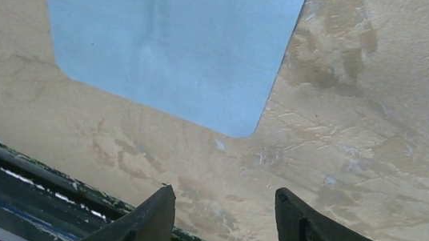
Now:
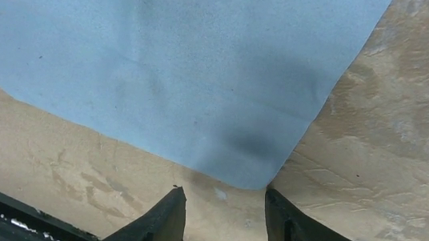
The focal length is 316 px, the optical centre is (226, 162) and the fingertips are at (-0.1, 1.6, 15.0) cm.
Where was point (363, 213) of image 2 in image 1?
[327, 149]
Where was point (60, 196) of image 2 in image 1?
[97, 164]
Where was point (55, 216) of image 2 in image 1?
[91, 185]
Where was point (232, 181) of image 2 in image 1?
[227, 132]
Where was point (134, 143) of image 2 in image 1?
[155, 106]
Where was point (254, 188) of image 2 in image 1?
[244, 136]
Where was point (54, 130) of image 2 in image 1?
[97, 103]
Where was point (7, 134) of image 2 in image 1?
[61, 110]
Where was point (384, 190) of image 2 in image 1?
[337, 126]
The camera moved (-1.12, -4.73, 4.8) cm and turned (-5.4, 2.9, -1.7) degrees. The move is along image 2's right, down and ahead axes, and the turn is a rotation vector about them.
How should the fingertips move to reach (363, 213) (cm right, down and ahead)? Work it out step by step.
Same point in image 1: (327, 149)
Lens distortion: small
Without the rotation = (327, 149) rotated by (5.4, -2.9, 1.7) degrees = (311, 122)
Parallax in y = 122 - 213 = -91 px
Pixels from centre = 122 - 162 = -40 px
Depth = (focal length * move down - pixels from centre * move ahead) / parallax = (316 * (-4.73) - (-40) * 4.8) / (-91) = (-1494.68 - (-192)) / (-91) = -1302.68 / (-91) = 14.3 cm
Right of the camera = (x - centre x) * depth / focal length = (363 - 226) * 14.3 / 316 = 6.2 cm
Down from the camera = (y - centre y) * depth / focal length = (213 - 162) * 14.3 / 316 = 2.3 cm
From the fingertips = (right, down, depth) - fingertips = (6.2, 2.3, 14.3) - (-0.1, 1.6, 15.0) = (6.3, 0.7, -0.7) cm
Between the fingers? no
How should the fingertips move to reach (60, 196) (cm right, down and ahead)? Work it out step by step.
Same point in image 1: (97, 164)
Lens distortion: small
Without the rotation = (97, 164) rotated by (5.4, -2.9, 1.7) degrees = (78, 130)
Parallax in y = 130 - 196 = -66 px
Pixels from centre = 130 - 162 = -32 px
Depth = (focal length * move down - pixels from centre * move ahead) / parallax = (316 * (-4.73) - (-32) * 4.8) / (-66) = (-1494.68 - (-153.6)) / (-66) = -1341.08 / (-66) = 20.3 cm
Right of the camera = (x - centre x) * depth / focal length = (60 - 226) * 20.3 / 316 = -10.7 cm
Down from the camera = (y - centre y) * depth / focal length = (196 - 162) * 20.3 / 316 = 2.2 cm
From the fingertips = (right, down, depth) - fingertips = (-10.7, 2.2, 20.3) - (-0.1, 1.6, 15.0) = (-10.6, 0.6, 5.3) cm
Between the fingers? no
